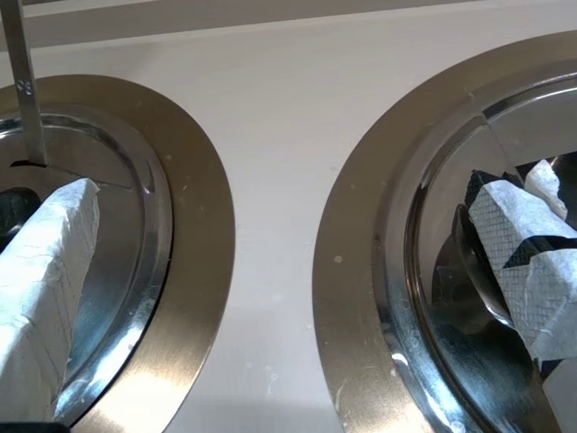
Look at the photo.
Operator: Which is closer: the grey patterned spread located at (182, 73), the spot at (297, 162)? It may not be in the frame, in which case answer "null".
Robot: null
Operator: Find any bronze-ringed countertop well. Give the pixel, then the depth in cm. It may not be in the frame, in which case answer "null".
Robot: (354, 254), 24.1 centimeters
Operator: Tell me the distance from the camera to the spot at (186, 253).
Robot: 25.9 centimeters.
